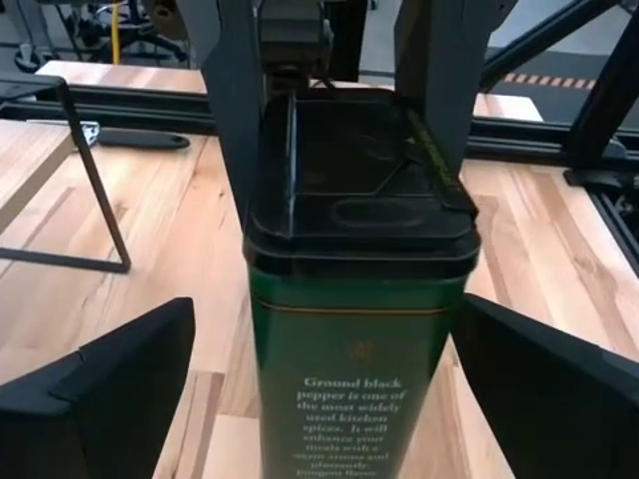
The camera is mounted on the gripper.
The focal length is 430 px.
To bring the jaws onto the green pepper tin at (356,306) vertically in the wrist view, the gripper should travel 2.8 centimetres up.
